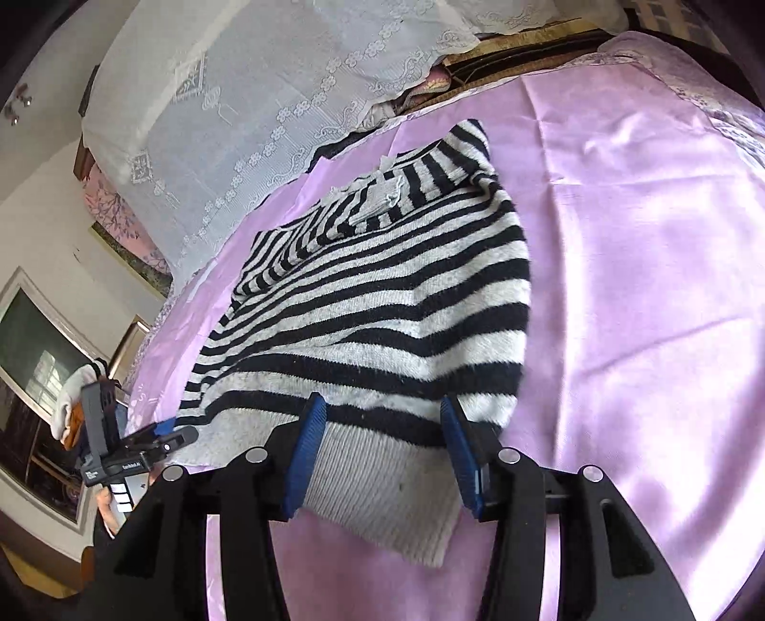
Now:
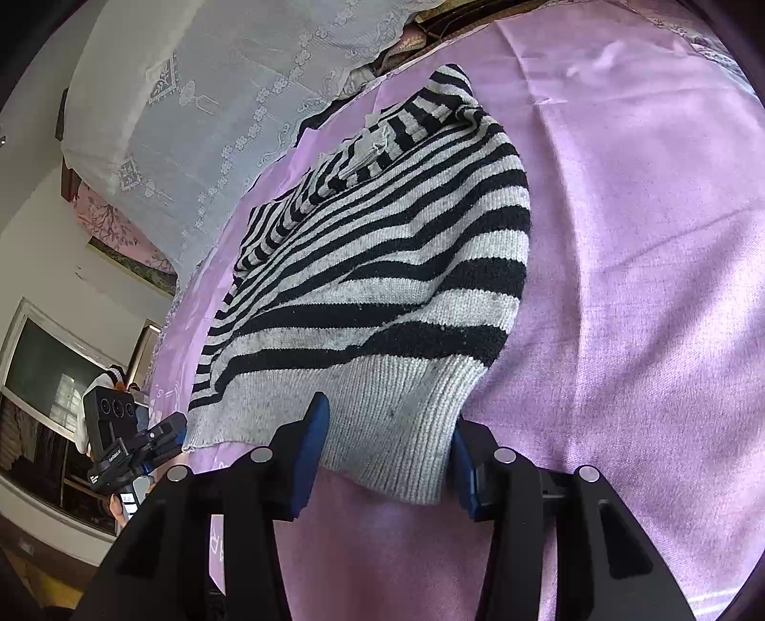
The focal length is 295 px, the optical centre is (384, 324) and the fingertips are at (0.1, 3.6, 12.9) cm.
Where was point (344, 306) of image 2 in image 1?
[344, 366]
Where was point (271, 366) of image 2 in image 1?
[266, 408]
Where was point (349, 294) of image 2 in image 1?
[350, 356]
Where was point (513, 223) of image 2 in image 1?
[512, 324]
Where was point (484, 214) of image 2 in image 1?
[486, 308]
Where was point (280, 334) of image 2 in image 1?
[279, 380]
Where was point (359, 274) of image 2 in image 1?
[361, 338]
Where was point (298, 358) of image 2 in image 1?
[294, 405]
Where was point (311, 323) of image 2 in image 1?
[310, 375]
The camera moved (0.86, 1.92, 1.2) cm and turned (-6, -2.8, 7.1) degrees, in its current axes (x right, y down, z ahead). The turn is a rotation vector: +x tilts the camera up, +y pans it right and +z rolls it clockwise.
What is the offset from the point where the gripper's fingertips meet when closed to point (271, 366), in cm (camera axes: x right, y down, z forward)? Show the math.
Same point in image 1: (266, 408)
Lens distortion: too large to triangulate
Estimated depth ≈ 18.3 cm
Right of the camera ≈ -7.5 cm
Down from the camera ≈ 2.7 cm
Offset = (right, down, depth) - fingertips = (-7.5, 2.7, 18.3) - (0.1, 3.6, 12.9) = (-7.6, -0.9, 5.4) cm
Would closing now pinch that exact spot? no
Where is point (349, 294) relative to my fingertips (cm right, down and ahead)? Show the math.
Same point in image 1: (350, 356)
Lens distortion: small
Without the rotation = (350, 356) rotated by (6, 2.8, -7.1) degrees = (367, 328)
Disparity in y = 328 - 294 = 34 px
Pixels from centre = 328 - 324 = 4 px
Depth = (focal length × move down - pixels from centre × move ahead) / disparity = (295 × 1.92 - 4 × 1.2) / 34 = (566.4 - 4.8) / 34 = 561.6 / 34 = 16.5 cm
Right of the camera = (x - centre x) × depth / focal length = (349 - 384) × 16.5 / 295 = -2.0 cm
Down from the camera = (y - centre y) × depth / focal length = (294 - 324) × 16.5 / 295 = -1.7 cm
Offset = (right, down, depth) - fingertips = (-2.0, -1.7, 16.5) - (0.1, 3.6, 12.9) = (-2.1, -5.3, 3.6) cm
Would closing now pinch that exact spot? no
